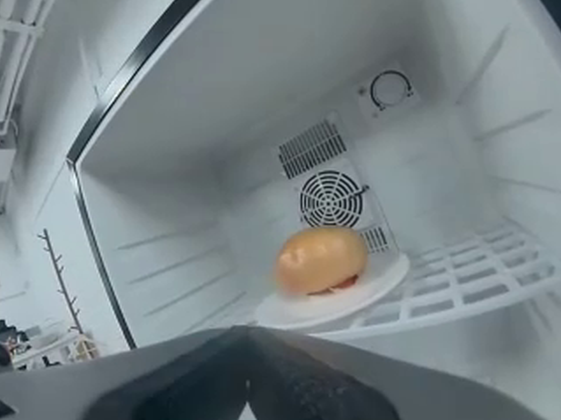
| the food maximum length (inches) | 3.3 |
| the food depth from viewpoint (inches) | 9.0 |
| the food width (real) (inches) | 2.3 |
